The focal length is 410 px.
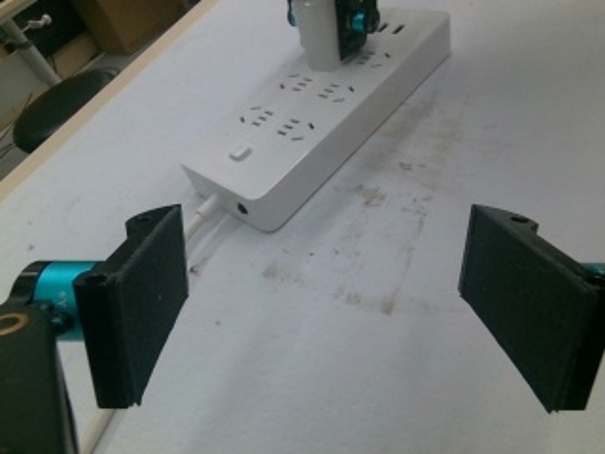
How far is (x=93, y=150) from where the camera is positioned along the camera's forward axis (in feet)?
1.243

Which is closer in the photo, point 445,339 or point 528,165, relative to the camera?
point 445,339

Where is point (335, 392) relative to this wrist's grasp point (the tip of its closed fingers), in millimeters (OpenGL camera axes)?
(9, -66, -68)

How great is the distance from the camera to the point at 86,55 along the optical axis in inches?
95.60

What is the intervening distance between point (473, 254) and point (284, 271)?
0.434 feet

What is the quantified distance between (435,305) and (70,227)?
0.889 feet

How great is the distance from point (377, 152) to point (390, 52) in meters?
0.079

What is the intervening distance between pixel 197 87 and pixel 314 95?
16.9 cm

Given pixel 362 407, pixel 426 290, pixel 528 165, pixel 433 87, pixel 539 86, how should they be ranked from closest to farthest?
1. pixel 362 407
2. pixel 426 290
3. pixel 528 165
4. pixel 539 86
5. pixel 433 87

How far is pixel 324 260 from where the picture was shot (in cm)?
22.9

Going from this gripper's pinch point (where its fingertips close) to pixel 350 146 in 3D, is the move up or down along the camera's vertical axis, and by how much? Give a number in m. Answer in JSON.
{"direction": "up", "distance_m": 0.060}

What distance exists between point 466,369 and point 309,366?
2.69 inches

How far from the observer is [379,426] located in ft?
0.554

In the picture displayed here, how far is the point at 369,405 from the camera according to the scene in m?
0.175

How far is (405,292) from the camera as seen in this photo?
0.204 m

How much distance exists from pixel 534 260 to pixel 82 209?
32.8 centimetres

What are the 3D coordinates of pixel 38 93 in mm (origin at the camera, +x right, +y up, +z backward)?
(-1107, 559, -1669)

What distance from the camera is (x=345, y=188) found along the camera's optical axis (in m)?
0.261

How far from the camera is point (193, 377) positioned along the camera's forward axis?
20.4cm

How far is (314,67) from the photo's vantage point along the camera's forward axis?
30.3cm

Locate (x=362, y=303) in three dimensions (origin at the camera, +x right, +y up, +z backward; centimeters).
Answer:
(2.9, -3.8, -20.6)

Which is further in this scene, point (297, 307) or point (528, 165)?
point (528, 165)

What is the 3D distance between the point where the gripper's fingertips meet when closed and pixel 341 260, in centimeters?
11.4

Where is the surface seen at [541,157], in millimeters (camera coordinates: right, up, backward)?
(135, 39, -236)

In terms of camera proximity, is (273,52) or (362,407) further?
(273,52)

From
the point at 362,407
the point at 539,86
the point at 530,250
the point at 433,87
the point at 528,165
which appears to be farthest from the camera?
the point at 433,87

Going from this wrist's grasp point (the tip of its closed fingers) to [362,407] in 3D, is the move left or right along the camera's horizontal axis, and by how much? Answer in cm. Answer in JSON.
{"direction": "right", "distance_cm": 2.0}
